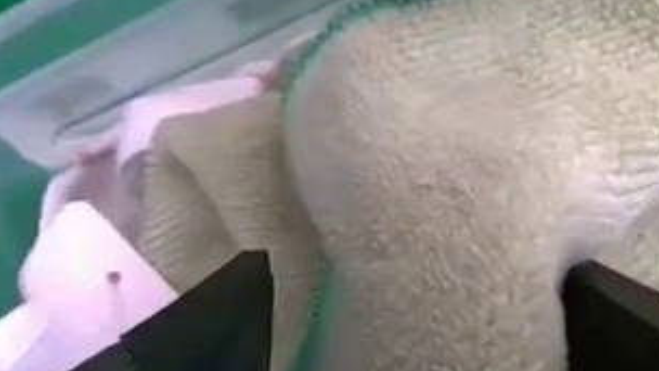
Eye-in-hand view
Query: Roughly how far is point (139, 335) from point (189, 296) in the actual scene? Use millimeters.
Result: Looks like 12 mm.
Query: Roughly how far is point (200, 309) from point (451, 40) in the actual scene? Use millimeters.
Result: Looks like 52 mm.
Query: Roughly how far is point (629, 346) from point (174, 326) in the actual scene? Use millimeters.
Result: Looks like 53 mm.
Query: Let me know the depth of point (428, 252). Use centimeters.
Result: About 9.7 cm.
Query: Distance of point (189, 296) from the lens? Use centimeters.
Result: Approximately 8.8 cm.
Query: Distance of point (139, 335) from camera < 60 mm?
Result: no
